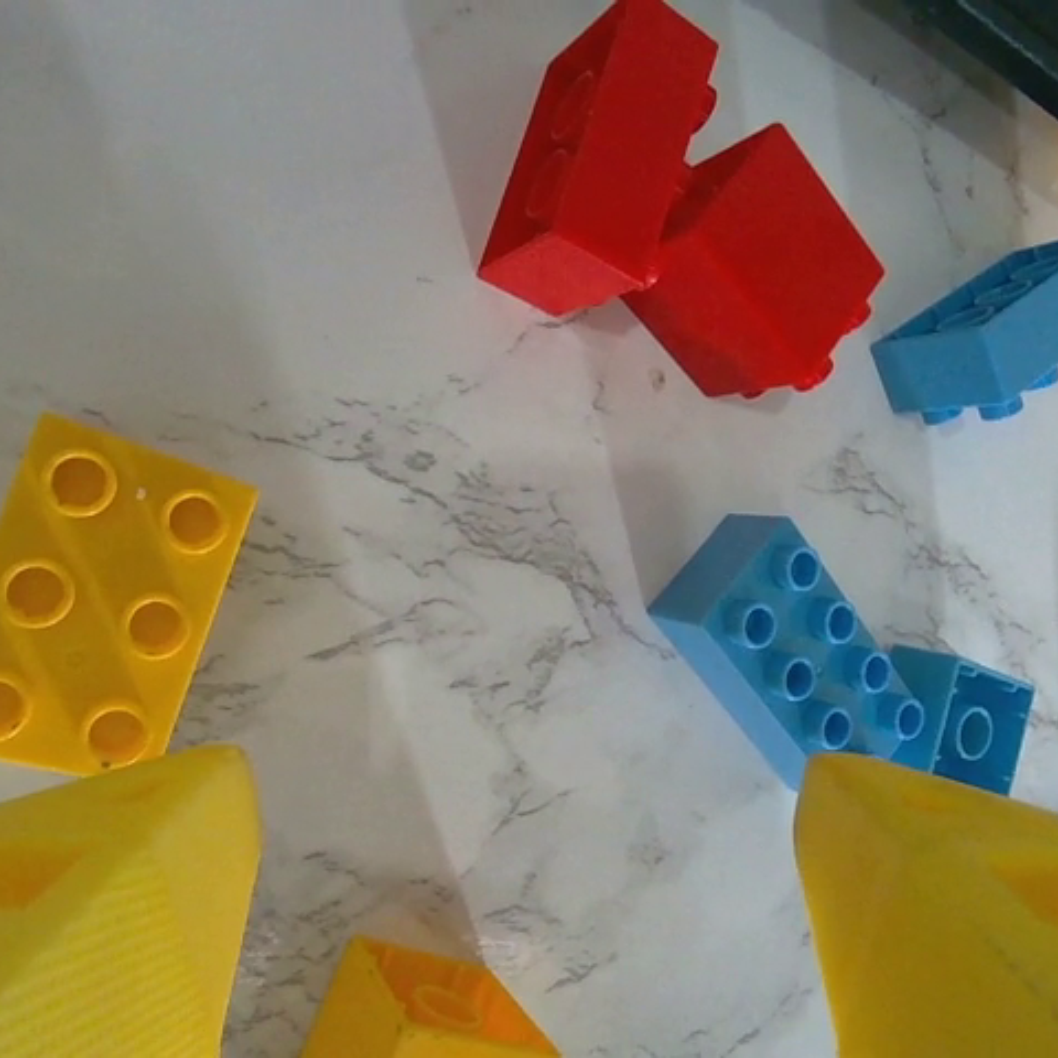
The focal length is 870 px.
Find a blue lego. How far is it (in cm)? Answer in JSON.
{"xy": [995, 342], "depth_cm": 19.0}
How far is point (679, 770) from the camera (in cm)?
19.4
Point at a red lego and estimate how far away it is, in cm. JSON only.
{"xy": [622, 100], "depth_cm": 14.5}
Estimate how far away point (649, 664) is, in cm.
18.9
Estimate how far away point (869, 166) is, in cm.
21.4
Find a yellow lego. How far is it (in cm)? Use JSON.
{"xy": [69, 662], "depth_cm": 12.0}
